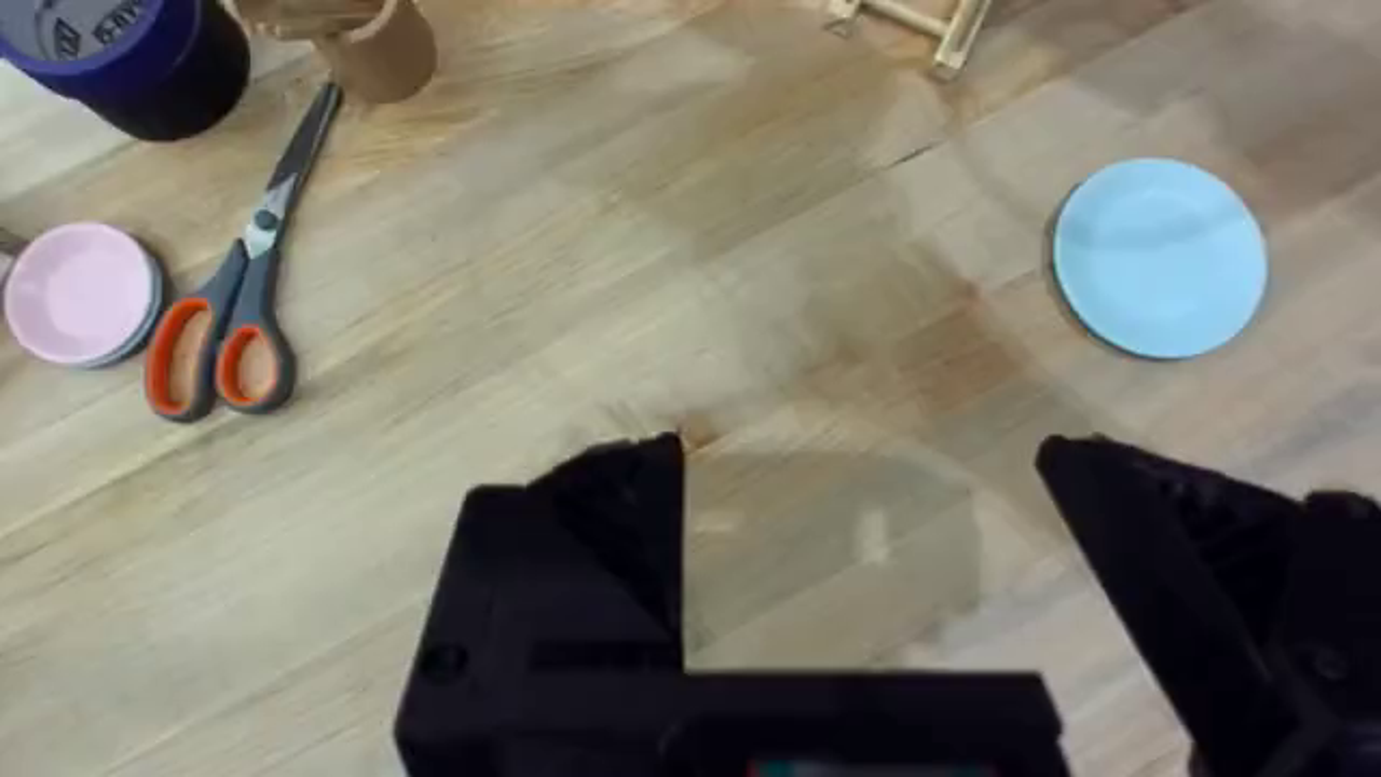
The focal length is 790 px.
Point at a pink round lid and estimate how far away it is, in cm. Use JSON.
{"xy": [78, 290], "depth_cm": 43.5}
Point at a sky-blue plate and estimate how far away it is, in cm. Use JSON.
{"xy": [1157, 229], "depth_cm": 43.7}
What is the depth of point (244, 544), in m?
0.420
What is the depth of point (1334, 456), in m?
0.419
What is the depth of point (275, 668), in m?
0.409
